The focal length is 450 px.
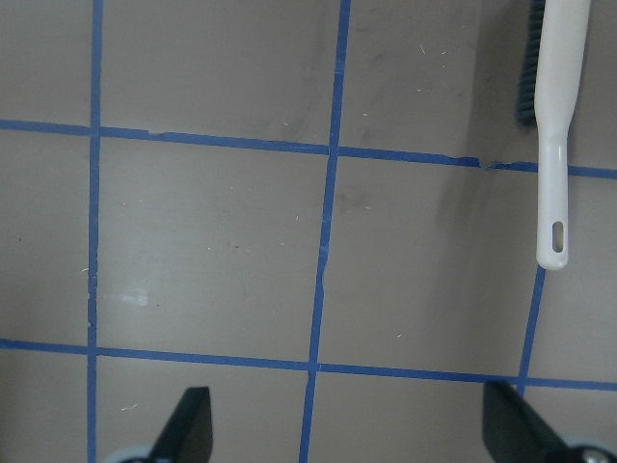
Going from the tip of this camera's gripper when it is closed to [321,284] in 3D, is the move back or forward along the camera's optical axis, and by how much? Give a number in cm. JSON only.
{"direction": "forward", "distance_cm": 32.6}

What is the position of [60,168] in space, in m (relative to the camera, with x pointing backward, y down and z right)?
(-0.463, -0.067, -0.258)

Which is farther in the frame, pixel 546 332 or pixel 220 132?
pixel 546 332

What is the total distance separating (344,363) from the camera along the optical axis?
50.3 cm

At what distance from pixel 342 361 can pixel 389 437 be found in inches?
4.35

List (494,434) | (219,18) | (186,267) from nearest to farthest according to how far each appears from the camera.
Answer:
(494,434) → (219,18) → (186,267)

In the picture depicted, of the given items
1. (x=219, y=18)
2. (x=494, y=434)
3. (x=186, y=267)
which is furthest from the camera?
(x=186, y=267)

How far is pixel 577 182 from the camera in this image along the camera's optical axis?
18.49 inches

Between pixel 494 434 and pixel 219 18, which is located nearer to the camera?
pixel 494 434

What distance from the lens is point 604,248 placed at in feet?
1.582

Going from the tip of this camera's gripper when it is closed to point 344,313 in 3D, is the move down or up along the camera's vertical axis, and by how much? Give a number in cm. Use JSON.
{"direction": "down", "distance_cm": 3.0}

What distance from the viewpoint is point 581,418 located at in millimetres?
517

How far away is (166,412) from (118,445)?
72 mm

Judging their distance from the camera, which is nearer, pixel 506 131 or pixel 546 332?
pixel 506 131

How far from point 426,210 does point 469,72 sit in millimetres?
145

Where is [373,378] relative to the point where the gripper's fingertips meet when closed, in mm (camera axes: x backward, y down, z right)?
(-346, 107, 60)

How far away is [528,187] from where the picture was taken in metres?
0.470

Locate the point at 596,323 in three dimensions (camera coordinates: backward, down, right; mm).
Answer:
(-497, 101, 319)

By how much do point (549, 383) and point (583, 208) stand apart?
0.660 ft

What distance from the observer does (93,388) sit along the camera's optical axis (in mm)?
507

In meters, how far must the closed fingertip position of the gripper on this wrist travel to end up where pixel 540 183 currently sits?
0.333

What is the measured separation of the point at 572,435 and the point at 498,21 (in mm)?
469

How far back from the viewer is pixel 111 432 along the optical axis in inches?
20.36

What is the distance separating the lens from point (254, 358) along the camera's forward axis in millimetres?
501

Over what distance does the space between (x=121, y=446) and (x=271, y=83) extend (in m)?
0.443

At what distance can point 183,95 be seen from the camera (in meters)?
0.451

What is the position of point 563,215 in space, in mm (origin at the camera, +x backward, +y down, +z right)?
(-398, -16, 226)
